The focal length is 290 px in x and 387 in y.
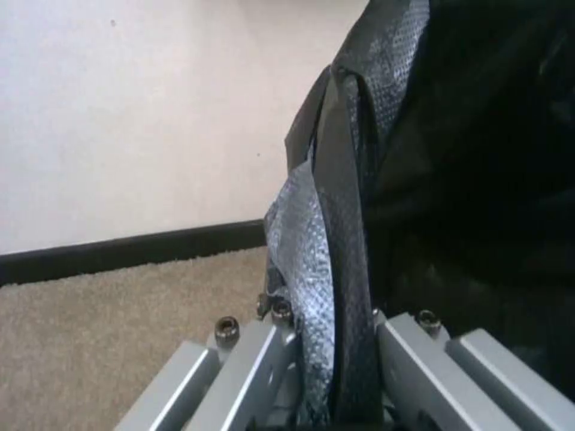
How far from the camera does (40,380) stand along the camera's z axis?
16.77 inches

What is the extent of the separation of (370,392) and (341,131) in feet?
0.225

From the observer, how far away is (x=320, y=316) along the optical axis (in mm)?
98

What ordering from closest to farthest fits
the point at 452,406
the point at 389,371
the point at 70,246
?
the point at 452,406
the point at 389,371
the point at 70,246

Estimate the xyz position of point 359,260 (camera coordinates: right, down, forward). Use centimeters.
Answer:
(2.4, 1.1, 9.8)

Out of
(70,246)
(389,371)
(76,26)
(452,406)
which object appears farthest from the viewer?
(70,246)

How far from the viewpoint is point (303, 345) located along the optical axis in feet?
0.316

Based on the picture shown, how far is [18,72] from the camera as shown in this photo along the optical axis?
35.0 cm

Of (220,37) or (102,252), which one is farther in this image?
(102,252)

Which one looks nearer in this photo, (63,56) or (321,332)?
(321,332)

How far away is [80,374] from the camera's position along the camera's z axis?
438 millimetres

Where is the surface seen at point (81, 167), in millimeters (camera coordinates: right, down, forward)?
(-314, -58, 439)

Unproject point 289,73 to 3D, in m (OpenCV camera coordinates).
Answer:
(0.003, -0.170, 0.456)

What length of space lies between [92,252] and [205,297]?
20.8 centimetres

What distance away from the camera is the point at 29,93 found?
36.7 centimetres

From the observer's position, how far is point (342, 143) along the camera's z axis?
108mm

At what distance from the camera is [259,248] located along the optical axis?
624mm

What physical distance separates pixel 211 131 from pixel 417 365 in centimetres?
44.5

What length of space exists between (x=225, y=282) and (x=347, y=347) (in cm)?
49.5

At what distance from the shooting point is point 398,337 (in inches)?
3.44

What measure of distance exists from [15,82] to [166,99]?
0.173m

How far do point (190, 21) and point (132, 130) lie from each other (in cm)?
15.1
